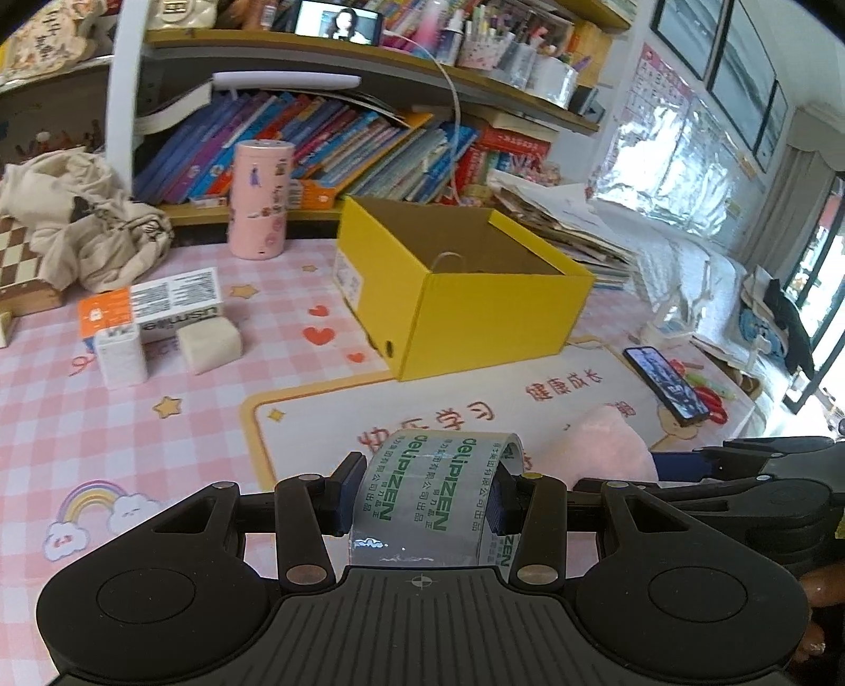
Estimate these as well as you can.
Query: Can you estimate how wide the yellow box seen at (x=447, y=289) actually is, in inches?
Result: 12.1
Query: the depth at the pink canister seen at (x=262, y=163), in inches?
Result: 17.0
